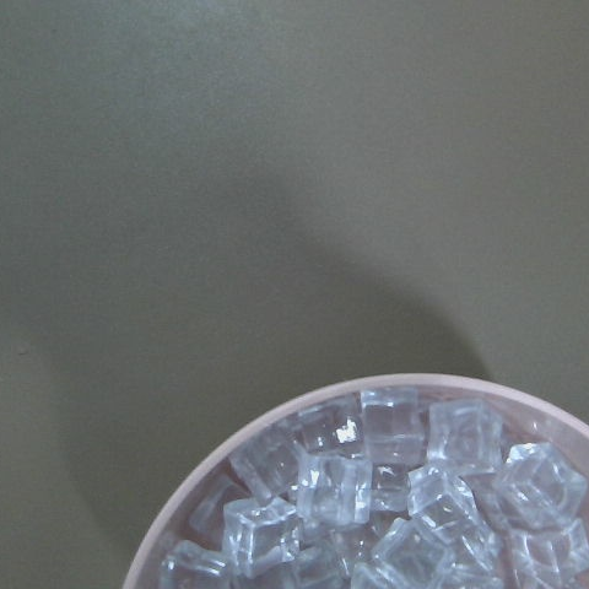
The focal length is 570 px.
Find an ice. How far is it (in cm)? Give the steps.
Location: (261, 534)
Opposite edges: (223, 537), (298, 537)
Size in the image = 298 - 223 = 75 px
Physical size ~ 2.9 cm
Distance from the camera = focal length * physical size / size in the image = 570 * 2.9 / 75 = 22.0 cm
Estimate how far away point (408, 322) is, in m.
0.280
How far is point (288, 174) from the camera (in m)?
0.277
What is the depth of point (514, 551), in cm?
23.5
